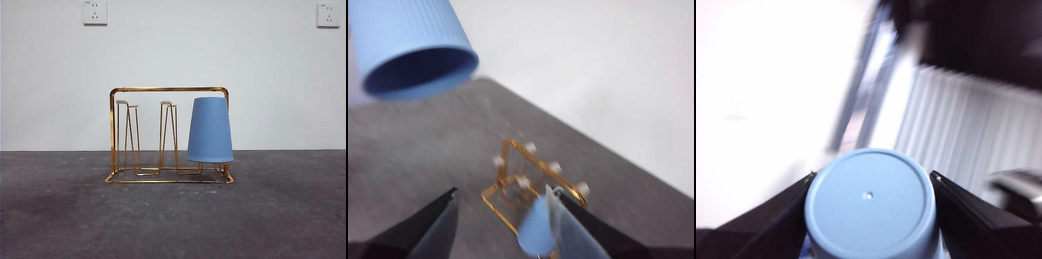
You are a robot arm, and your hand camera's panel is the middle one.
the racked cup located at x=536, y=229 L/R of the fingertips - right
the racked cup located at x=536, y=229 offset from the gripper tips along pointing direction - 29.5 cm
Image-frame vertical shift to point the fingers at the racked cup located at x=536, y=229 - down
